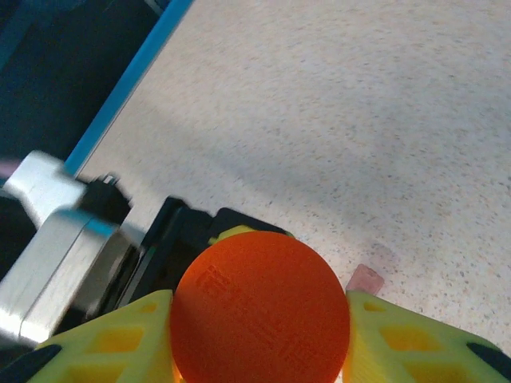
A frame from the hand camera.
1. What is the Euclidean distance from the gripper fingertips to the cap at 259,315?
Looks like 1.8 cm.
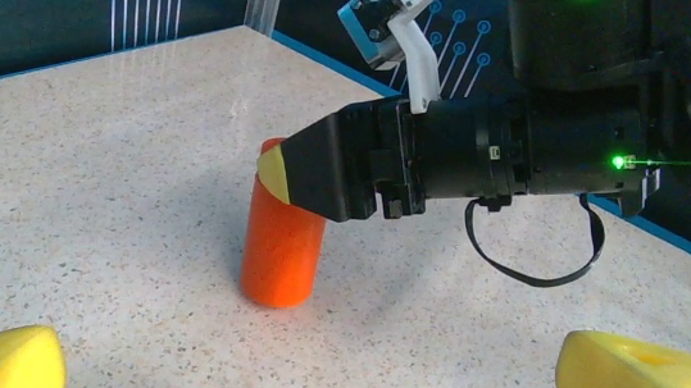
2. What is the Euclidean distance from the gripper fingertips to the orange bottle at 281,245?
Looks like 22.6 cm.
